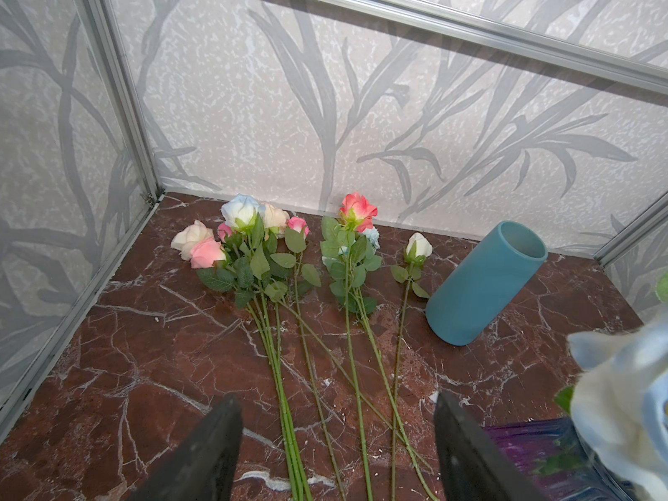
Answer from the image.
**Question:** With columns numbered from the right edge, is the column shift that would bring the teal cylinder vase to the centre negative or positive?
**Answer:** positive

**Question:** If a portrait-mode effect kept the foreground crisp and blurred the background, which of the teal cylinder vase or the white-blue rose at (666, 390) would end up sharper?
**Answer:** the white-blue rose

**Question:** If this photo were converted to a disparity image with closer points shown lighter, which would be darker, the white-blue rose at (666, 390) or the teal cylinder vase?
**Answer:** the teal cylinder vase

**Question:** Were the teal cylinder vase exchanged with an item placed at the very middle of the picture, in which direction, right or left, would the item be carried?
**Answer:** right

